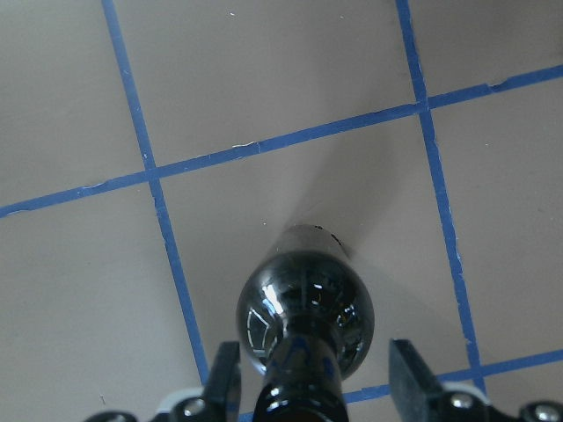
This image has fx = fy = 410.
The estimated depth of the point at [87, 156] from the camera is 36.4 centimetres.
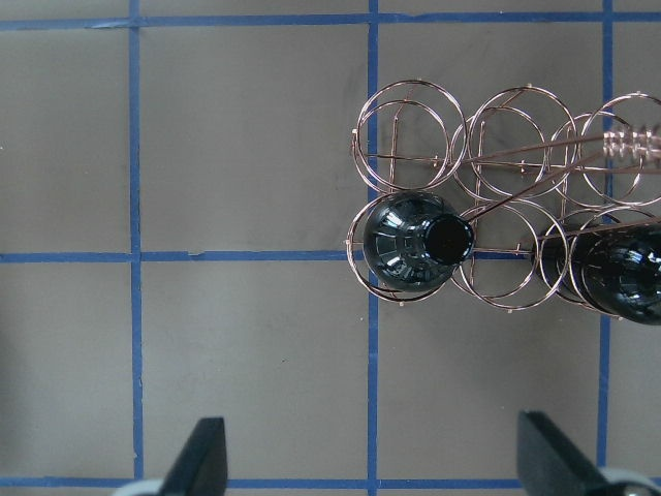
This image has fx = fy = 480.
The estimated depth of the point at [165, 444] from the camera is 49.7 centimetres.
